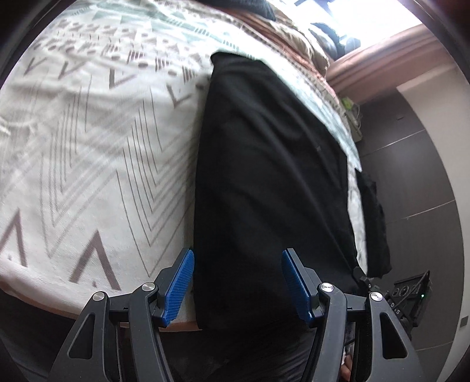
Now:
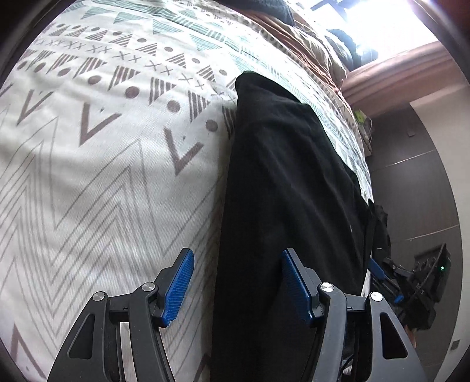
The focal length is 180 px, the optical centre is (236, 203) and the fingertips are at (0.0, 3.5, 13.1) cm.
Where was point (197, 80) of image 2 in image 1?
[188, 61]
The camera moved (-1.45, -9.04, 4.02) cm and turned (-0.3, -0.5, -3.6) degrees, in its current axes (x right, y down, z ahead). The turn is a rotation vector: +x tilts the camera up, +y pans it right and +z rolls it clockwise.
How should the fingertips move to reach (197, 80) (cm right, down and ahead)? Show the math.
Match in image 1: (188, 61)
Lens distortion: too large to triangulate
Depth by eye ≈ 18.0 cm
Right of the camera ≈ -4.8 cm
Down from the camera ≈ -15.2 cm
From the fingertips = (right, down, depth) - fingertips = (-4.8, -15.2, 18.0) - (0.0, 3.5, 13.1) = (-4.8, -18.7, 4.9) cm
Between the fingers? no
